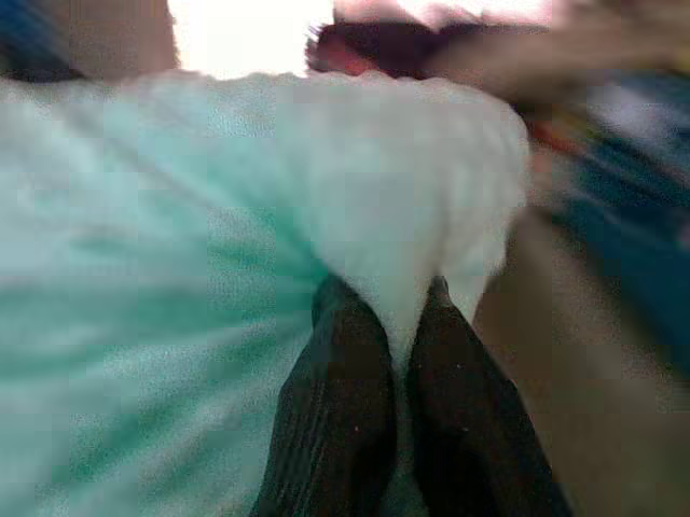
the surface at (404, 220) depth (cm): 8.8
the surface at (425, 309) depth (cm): 7.2
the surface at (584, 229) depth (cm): 91.2
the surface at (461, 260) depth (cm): 9.6
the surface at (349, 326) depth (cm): 6.8
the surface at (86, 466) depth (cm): 8.2
